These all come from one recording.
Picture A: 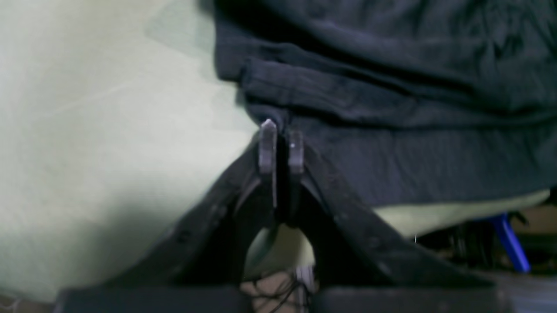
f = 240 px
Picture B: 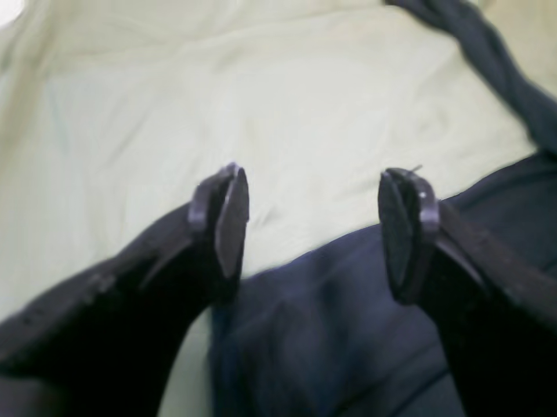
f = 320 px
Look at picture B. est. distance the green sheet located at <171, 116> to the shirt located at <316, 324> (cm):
24
